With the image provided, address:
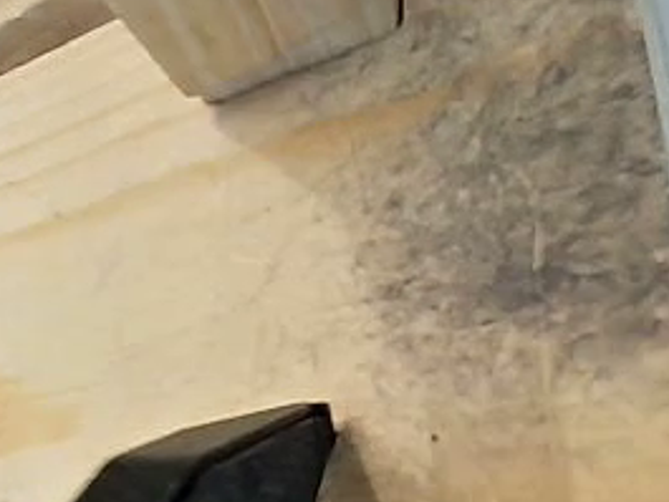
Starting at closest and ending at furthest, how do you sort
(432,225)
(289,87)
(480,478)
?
(480,478) → (432,225) → (289,87)

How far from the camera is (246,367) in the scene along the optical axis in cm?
11.5

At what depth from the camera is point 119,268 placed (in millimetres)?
138

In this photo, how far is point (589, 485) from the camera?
8.0cm

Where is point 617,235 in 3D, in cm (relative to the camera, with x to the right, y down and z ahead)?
(3.5, -0.3, 9.2)

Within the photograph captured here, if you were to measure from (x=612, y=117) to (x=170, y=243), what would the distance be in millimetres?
73

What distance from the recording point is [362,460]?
98 mm

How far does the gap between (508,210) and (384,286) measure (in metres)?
0.020

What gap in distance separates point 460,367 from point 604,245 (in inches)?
0.94

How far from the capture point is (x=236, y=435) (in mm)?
81

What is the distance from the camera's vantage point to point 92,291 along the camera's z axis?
0.138m

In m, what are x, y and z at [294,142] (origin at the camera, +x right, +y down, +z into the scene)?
(-0.006, -0.017, 0.131)

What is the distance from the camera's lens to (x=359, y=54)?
0.436 ft

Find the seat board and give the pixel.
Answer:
(84, 296)

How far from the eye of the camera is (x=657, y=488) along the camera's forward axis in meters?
0.075

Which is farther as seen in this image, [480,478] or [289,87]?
[289,87]

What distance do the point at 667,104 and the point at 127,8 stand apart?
8.5 cm

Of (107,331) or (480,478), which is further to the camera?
(107,331)
